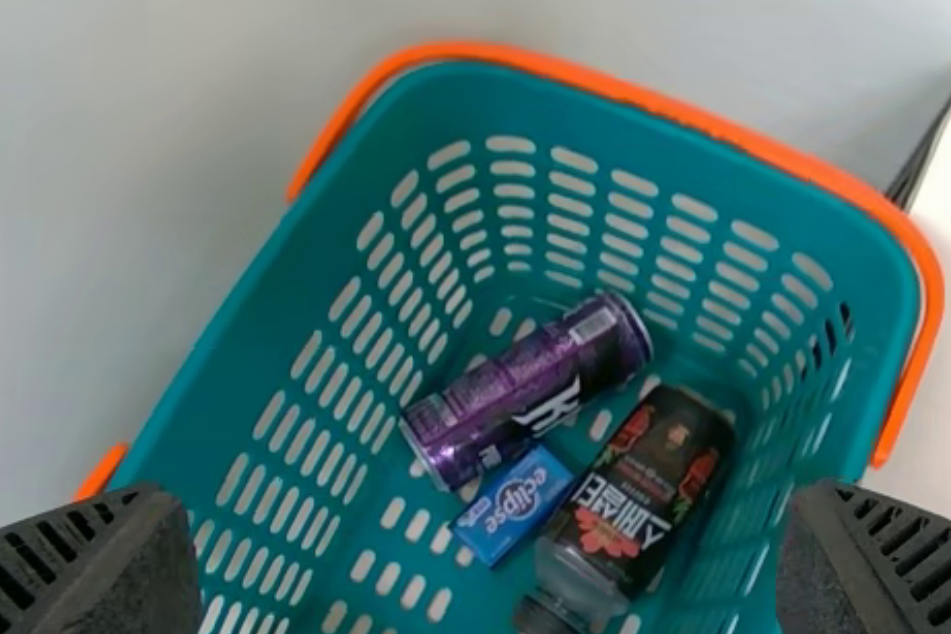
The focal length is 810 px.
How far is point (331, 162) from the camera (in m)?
0.347
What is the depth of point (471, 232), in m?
0.474
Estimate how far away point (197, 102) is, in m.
0.385
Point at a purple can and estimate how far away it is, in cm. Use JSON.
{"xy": [527, 391], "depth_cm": 46.5}
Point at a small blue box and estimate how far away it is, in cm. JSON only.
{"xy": [514, 500], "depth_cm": 48.0}
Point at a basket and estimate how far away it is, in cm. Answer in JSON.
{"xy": [254, 333], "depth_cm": 34.0}
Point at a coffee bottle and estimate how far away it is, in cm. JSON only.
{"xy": [636, 500], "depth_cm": 43.5}
